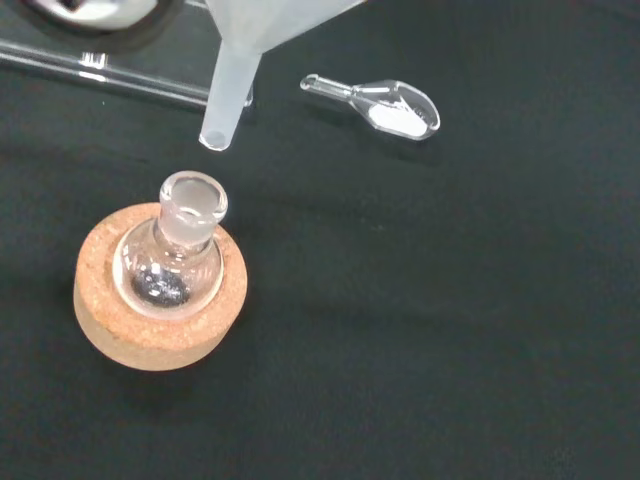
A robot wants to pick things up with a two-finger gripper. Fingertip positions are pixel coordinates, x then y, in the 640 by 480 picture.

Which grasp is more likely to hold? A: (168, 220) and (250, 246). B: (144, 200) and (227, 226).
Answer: B

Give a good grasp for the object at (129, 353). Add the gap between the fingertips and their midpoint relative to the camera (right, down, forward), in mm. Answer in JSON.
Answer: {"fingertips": [[93, 214], [258, 259]], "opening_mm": 72, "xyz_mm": [-63, -1, 267]}

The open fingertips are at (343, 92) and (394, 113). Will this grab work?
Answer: No

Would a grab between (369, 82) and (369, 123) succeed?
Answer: Yes

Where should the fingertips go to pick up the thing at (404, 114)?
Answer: [[381, 138], [386, 78]]

